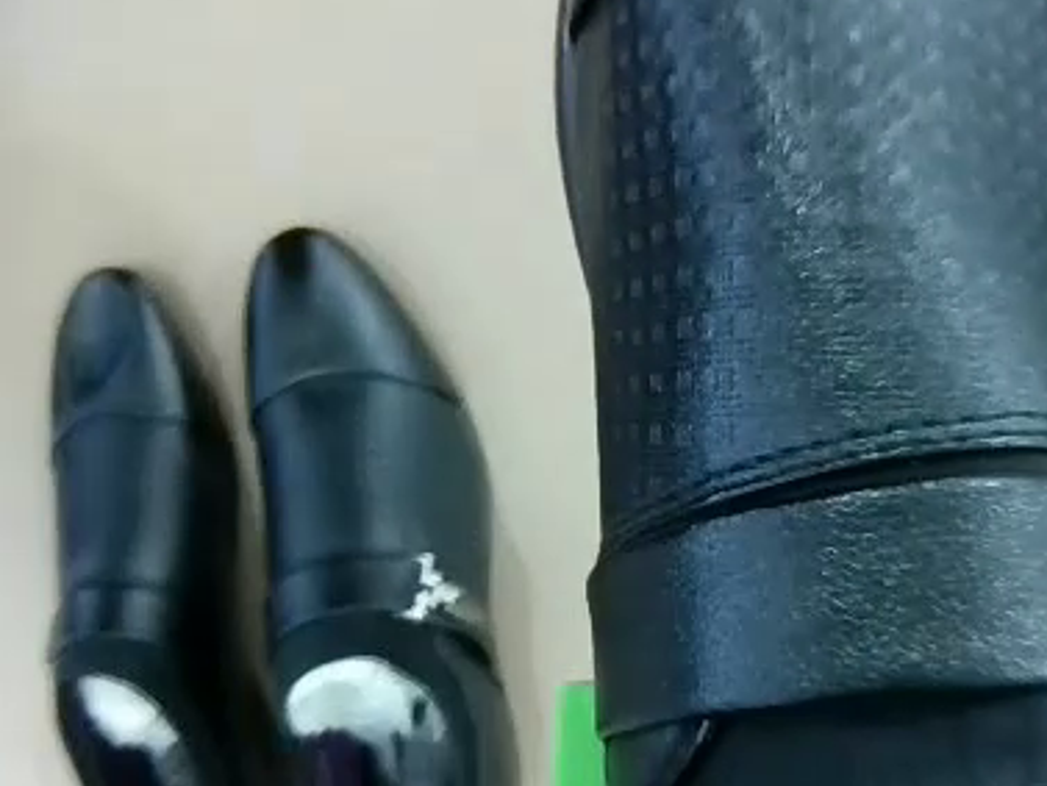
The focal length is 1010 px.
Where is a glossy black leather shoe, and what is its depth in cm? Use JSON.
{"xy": [392, 706], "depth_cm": 34.4}
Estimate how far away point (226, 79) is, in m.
0.412
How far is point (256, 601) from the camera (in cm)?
43.1
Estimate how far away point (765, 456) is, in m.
0.097
